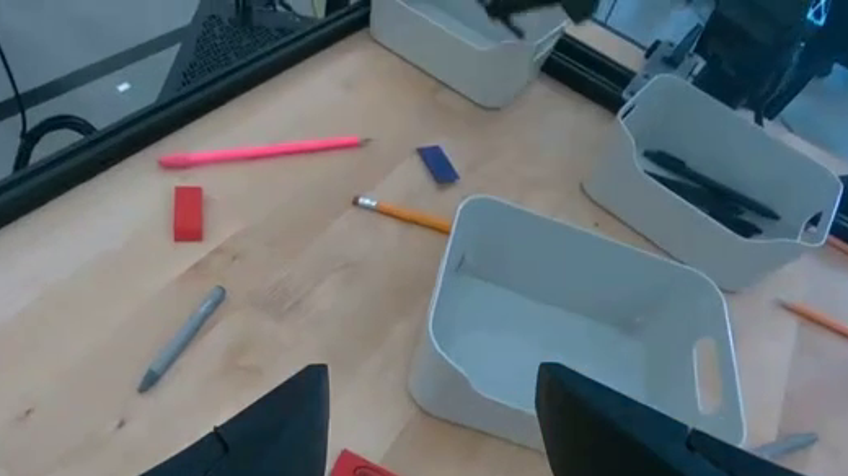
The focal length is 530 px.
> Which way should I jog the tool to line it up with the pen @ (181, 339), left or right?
Left.
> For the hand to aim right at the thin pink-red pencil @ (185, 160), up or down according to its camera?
Up.
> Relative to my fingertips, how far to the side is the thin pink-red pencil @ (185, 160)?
0.175 meters to the left.
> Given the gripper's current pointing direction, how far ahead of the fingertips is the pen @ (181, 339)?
0.215 meters.
